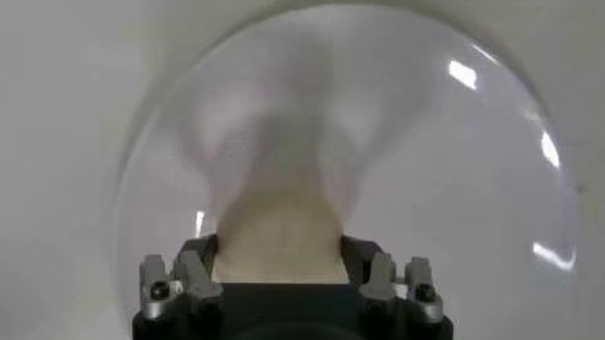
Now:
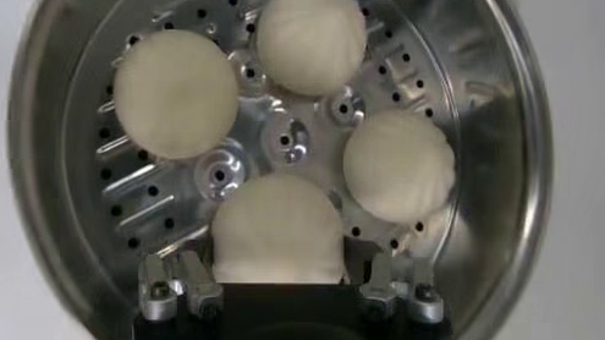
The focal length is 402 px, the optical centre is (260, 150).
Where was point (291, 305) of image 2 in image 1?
on the gripper
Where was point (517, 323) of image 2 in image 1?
out of view
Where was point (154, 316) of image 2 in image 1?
on the gripper
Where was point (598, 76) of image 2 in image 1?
out of view
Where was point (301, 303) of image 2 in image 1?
on the gripper
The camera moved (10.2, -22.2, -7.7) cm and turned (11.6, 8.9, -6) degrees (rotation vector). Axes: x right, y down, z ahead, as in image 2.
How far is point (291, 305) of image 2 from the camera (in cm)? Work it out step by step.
Same point in image 1: it moves with the camera, so can't triangulate
Depth ≈ 15.0 cm
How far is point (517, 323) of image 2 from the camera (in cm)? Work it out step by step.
Same point in image 1: out of view, so can't triangulate
Depth ≈ 40.2 cm
